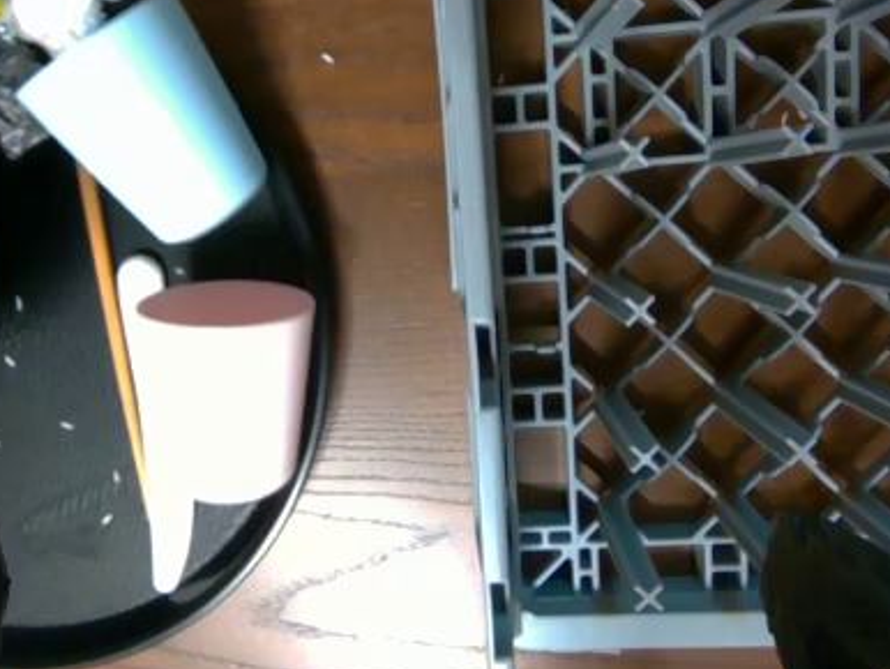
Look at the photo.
Operator: Someone directly in front of the camera, looking back at it, wants to face the cup. Should they turn right or left?
Robot: right
Operator: Suppose a robot drags the cup a little to the left. Relative to the image, is that away from the centre or toward the centre?
Robot: away from the centre
